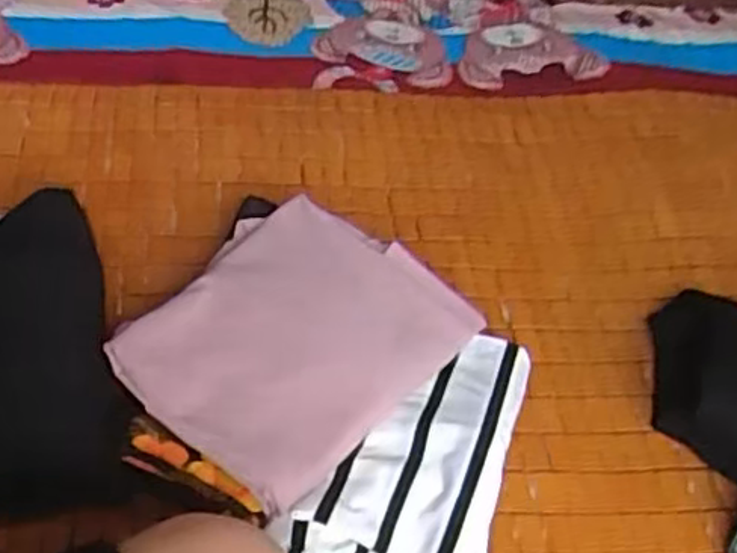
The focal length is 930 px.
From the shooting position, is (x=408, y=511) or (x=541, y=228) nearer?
(x=408, y=511)

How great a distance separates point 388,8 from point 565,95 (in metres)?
0.240

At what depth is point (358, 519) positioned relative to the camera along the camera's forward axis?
590mm

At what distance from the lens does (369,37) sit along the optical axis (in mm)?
1057

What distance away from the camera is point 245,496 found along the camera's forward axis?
0.591 metres

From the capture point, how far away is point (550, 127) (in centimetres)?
98.6

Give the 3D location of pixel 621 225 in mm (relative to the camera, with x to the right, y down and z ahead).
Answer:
(233, -46, 890)

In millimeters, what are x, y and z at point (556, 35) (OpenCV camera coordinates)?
(210, -270, 1095)

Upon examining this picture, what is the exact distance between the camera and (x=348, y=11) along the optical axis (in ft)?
3.621

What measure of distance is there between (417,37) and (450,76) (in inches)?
3.04

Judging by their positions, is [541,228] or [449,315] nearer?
[449,315]

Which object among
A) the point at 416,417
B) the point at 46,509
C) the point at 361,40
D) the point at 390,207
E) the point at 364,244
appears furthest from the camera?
the point at 361,40

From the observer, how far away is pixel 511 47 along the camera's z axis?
107.2 centimetres

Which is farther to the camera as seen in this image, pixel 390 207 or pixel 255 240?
pixel 390 207

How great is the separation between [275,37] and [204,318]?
0.485 m

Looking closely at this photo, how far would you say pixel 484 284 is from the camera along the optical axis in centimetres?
82.8

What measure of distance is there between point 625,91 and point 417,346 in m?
0.499

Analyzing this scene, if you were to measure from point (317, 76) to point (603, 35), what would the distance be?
34.8 cm

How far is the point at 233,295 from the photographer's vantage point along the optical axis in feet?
2.227

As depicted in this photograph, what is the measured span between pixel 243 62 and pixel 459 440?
53.8 cm

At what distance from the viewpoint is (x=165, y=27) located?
1019 millimetres

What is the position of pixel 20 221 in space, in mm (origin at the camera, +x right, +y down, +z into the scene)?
(-271, -43, 710)

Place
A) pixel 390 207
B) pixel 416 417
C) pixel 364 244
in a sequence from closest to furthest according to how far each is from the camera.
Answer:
1. pixel 416 417
2. pixel 364 244
3. pixel 390 207
